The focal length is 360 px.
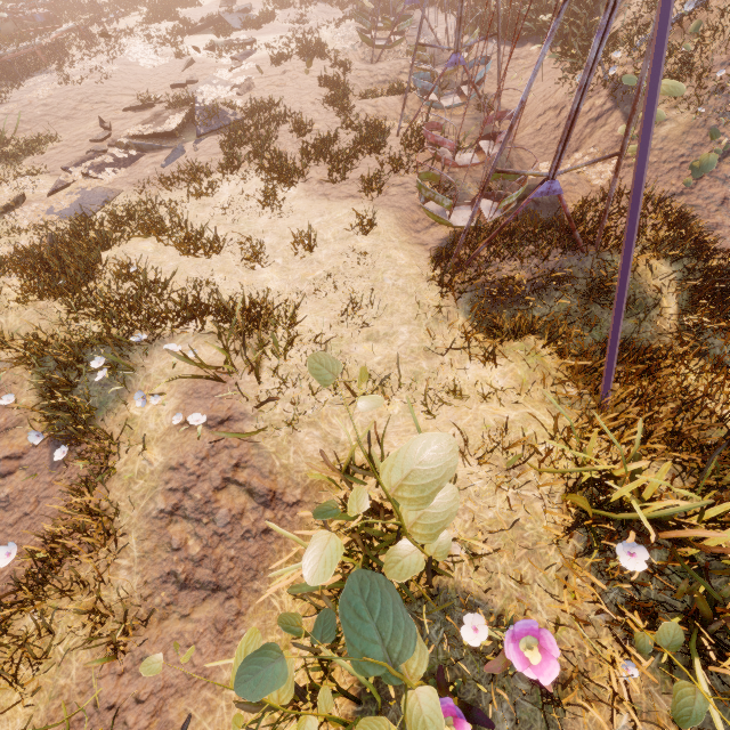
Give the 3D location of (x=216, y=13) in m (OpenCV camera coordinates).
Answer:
(-7.47, -17.65, 18.31)

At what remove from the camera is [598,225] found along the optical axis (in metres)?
7.18

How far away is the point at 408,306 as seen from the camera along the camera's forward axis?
22.8 feet

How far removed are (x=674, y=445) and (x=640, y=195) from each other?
3.08m

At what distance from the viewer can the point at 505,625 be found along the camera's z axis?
3439 millimetres

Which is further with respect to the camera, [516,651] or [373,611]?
[516,651]

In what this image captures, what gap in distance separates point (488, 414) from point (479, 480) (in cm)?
132

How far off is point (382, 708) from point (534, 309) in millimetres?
6590

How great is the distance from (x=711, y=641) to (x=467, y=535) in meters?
2.40

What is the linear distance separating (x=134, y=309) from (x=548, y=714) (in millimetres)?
7639

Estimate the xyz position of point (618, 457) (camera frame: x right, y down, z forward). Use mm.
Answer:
(3164, 1159, 4551)

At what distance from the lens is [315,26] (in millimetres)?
17188

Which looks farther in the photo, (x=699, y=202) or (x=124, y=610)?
(x=699, y=202)

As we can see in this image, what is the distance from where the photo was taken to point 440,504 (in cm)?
262

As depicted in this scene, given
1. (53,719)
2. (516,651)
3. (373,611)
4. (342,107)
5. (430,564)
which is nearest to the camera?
(373,611)

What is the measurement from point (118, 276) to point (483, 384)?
735cm

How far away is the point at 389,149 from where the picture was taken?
1029 centimetres

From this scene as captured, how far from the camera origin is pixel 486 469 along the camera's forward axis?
4336 mm

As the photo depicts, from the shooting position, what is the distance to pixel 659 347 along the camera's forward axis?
6.09 metres

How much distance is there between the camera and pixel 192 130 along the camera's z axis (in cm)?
1205

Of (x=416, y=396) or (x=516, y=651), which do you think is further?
(x=416, y=396)

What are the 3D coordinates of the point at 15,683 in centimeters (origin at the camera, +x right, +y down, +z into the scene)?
(-377, 344, 394)

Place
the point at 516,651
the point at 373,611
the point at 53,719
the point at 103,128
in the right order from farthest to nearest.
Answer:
the point at 103,128
the point at 53,719
the point at 516,651
the point at 373,611
